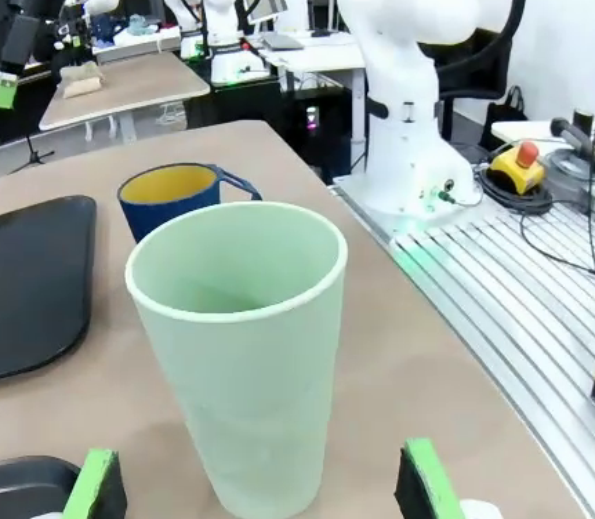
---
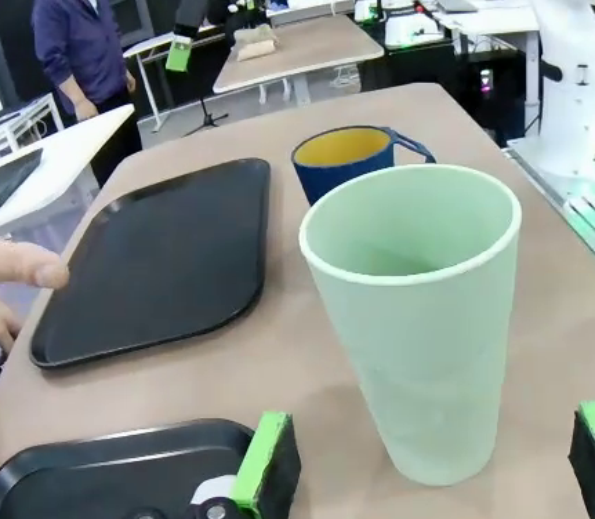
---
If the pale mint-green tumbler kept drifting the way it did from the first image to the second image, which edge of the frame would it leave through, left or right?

right

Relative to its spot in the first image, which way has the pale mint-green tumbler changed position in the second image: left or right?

right

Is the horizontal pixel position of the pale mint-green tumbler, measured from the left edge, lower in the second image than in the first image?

no

